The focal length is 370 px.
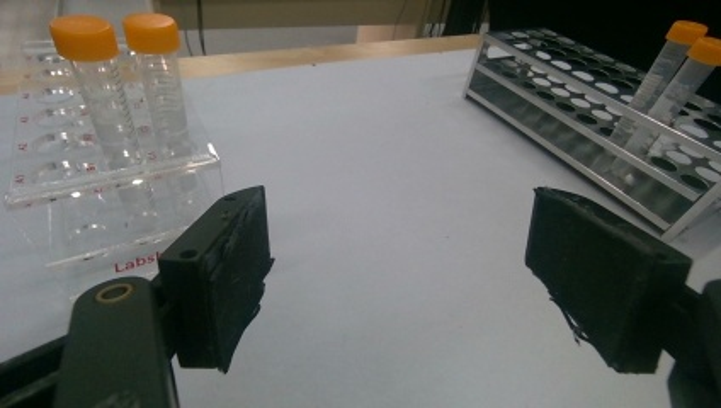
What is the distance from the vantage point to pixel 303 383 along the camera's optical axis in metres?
0.17

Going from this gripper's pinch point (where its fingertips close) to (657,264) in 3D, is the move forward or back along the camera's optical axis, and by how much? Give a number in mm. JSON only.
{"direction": "back", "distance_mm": 58}

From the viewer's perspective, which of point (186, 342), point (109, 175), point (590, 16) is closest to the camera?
point (186, 342)

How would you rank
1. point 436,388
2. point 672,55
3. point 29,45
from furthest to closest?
point 672,55 > point 29,45 > point 436,388

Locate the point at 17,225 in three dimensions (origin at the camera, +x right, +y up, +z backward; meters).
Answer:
(-0.201, -0.012, -0.215)

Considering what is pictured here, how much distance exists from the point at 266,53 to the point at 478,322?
1.413ft

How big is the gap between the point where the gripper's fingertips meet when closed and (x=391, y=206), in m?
0.16

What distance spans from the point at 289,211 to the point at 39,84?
0.15 m

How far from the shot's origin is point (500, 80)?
37.6 cm

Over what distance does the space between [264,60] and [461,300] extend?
0.39 m

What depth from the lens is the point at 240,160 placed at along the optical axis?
0.29m

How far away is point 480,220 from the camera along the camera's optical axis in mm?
273

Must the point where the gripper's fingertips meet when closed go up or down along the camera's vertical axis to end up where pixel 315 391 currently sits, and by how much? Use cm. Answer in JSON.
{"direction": "down", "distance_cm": 7.9}

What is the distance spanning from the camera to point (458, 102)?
41.4cm

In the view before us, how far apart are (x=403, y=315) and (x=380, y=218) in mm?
76

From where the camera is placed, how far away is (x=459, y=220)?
10.64 inches

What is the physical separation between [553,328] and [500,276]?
4.2cm

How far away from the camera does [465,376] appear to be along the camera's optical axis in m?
0.18

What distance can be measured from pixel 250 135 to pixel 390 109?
0.14 m

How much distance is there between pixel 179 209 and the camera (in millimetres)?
183

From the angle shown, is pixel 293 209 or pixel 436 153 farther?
pixel 436 153

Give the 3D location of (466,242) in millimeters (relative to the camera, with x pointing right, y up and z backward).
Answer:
(74, -26, -254)

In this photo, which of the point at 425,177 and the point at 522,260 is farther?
the point at 425,177

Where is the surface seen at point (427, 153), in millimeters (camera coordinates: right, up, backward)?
(60, 45, -329)

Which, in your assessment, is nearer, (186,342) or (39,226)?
(186,342)

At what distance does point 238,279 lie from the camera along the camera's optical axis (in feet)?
0.27

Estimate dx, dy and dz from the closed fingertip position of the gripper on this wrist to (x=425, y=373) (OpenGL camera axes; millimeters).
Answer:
(23, -77, -69)
